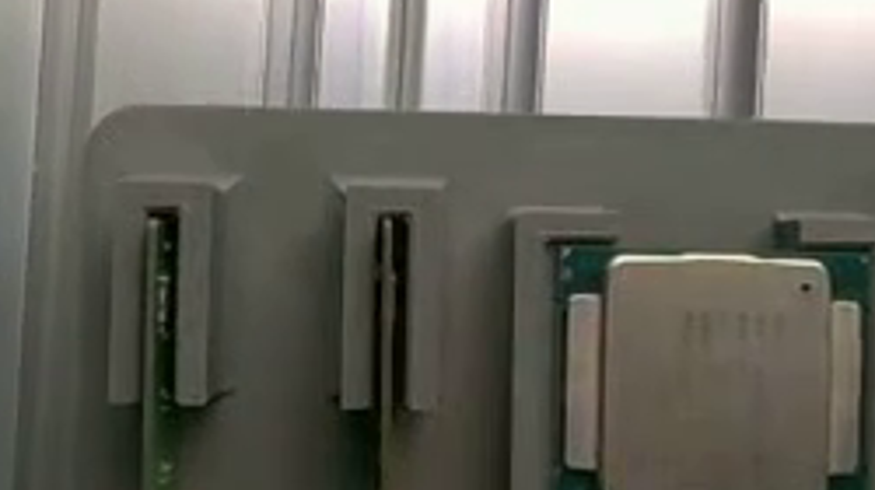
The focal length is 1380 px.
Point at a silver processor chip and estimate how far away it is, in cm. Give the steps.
Location: (719, 341)
Endpoints: (604, 384), (828, 391)
Span in pixels = √((828 − 604)² + (391 − 384)²) = 224 px
Real span ≈ 3.7 cm
Depth = focal length × real span / span in pixels = 1380 × 3.7 / 224 = 22.8 cm
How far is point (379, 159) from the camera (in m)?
0.240
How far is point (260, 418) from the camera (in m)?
0.237
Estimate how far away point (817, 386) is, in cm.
22.6
